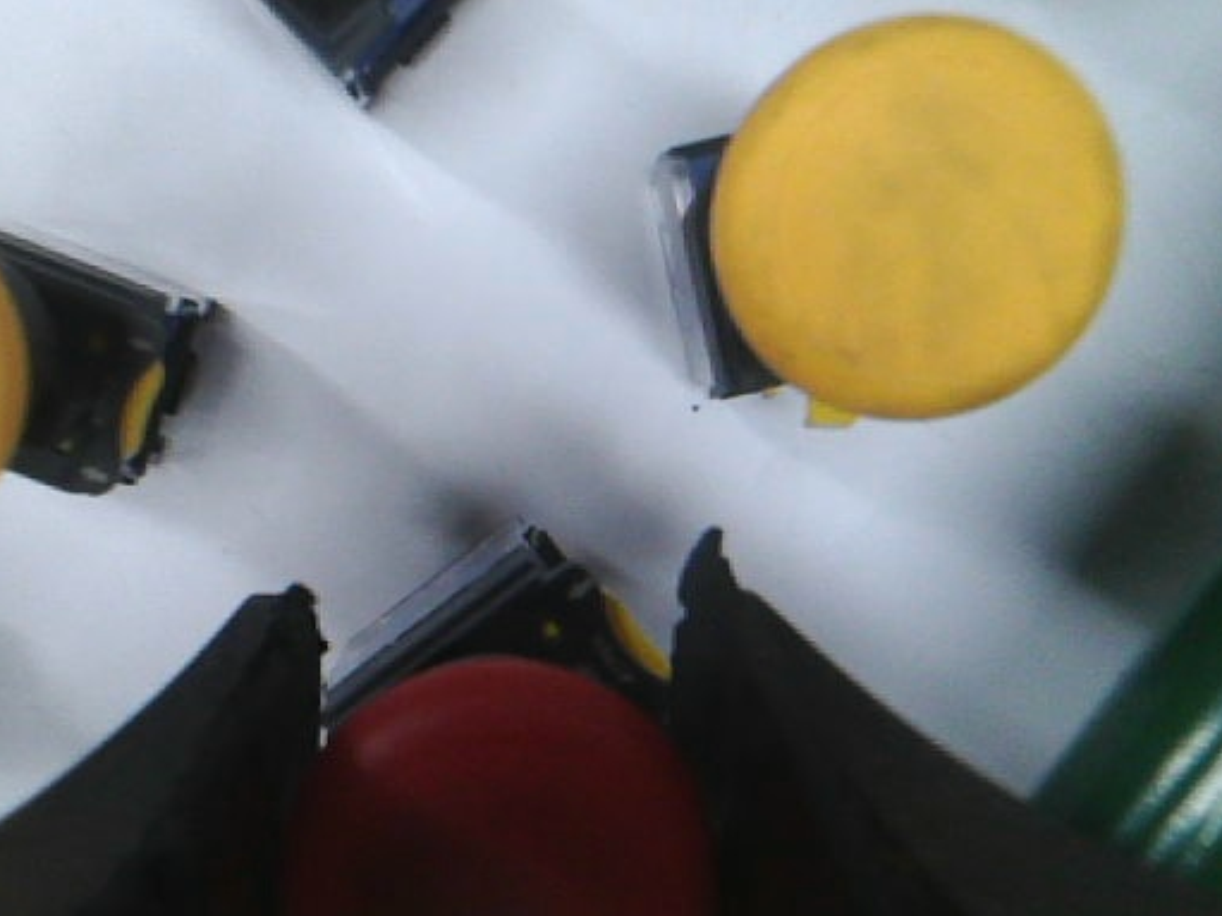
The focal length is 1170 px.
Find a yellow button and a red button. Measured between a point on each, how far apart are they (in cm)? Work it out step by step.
Yellow button: at (917, 194), depth: about 11.0 cm
Red button: at (498, 838), depth: about 9.9 cm
Gap in the image plane: about 6.8 cm
Depth gap = 11.0 - 9.9 = 1.1 cm
Straight-line distance = sqrt(gap in the image plane^2 + depth gap^2) = sqrt(6.8^2 + 1.1^2) = 6.9 cm
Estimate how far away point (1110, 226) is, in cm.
11.1
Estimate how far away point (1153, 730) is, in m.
0.125
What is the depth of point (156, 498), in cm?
19.1
